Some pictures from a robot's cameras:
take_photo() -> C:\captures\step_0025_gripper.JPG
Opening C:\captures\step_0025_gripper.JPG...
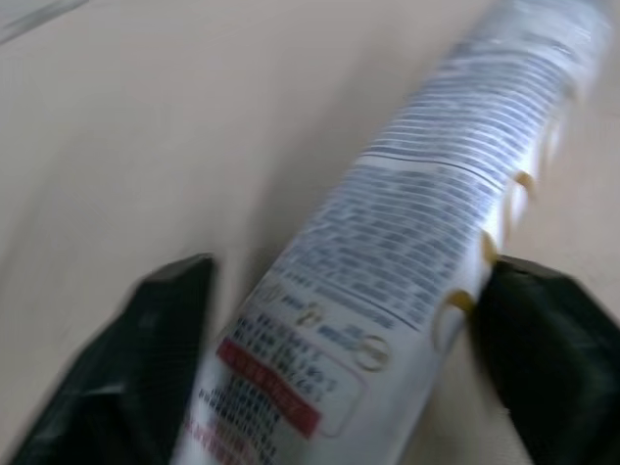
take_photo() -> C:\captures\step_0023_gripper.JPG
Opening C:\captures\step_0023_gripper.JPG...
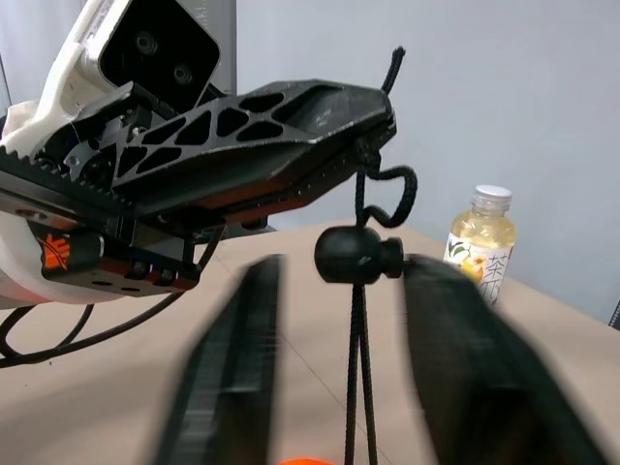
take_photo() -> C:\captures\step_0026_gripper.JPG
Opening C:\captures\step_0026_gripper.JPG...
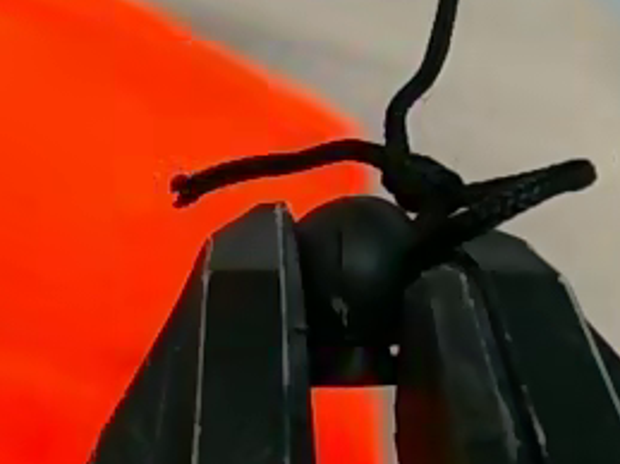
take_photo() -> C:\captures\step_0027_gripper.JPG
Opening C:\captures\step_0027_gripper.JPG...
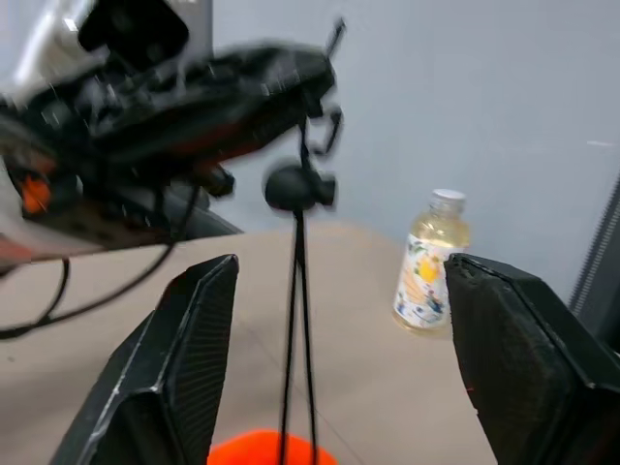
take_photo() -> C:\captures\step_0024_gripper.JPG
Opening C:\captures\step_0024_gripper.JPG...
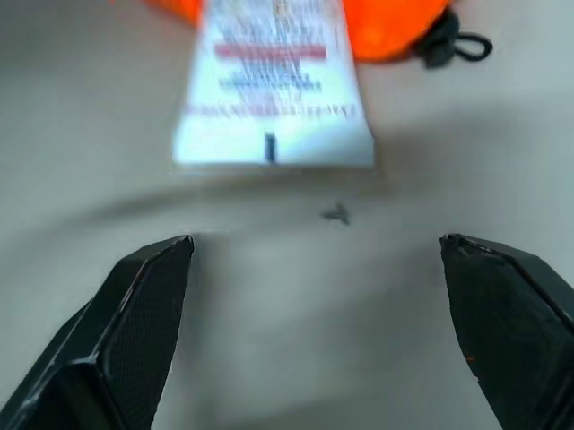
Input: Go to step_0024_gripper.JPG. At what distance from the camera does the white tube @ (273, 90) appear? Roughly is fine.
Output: 12 centimeters
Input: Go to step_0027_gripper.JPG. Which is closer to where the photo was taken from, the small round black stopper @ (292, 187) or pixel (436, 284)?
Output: the small round black stopper @ (292, 187)
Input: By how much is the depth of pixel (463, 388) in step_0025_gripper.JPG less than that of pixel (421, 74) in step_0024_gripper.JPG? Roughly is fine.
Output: 5 centimeters
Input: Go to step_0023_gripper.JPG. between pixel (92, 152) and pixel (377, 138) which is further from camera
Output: pixel (92, 152)
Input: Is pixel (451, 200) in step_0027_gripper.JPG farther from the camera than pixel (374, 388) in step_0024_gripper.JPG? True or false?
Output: true
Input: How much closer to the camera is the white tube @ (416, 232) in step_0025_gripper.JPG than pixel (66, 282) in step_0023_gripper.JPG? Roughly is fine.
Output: 4 centimeters
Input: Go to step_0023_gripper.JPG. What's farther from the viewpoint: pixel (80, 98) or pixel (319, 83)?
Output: pixel (80, 98)
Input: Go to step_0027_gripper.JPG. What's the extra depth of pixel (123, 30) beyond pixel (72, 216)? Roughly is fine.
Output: 3 centimeters
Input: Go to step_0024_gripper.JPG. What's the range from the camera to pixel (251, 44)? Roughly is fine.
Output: 12 centimeters
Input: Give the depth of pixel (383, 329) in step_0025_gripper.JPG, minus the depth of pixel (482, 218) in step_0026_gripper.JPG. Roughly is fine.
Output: -2 centimeters
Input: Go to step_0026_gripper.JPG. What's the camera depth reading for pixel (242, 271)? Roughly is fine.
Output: 8 centimeters
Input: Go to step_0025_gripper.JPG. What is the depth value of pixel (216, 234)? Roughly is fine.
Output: 12 centimeters
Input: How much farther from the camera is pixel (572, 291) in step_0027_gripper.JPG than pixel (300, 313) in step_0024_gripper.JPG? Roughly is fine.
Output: 55 centimeters
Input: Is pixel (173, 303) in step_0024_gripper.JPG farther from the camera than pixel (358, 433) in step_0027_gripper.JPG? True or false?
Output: false
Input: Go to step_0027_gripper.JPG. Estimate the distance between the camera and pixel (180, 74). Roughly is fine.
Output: 11 centimeters
